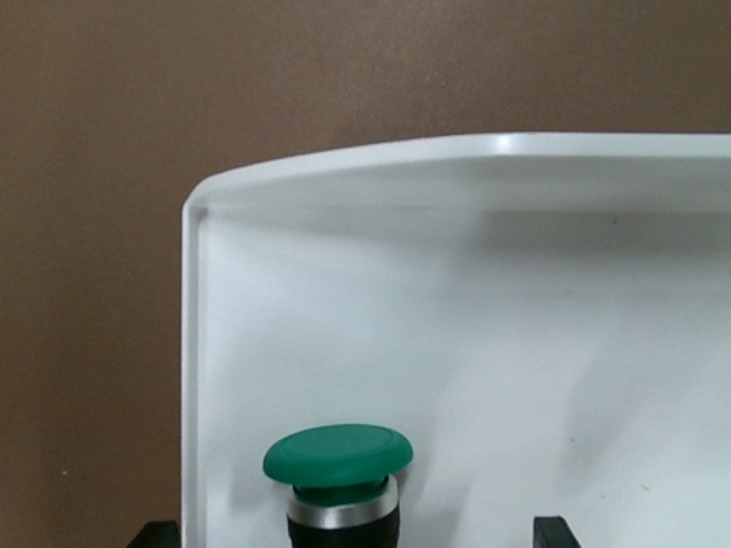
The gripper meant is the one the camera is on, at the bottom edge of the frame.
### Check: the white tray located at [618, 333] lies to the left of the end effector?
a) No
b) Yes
a

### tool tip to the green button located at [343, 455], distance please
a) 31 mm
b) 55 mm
a

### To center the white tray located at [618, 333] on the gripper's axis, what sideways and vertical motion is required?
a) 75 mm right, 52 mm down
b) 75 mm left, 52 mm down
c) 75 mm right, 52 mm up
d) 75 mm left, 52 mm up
c

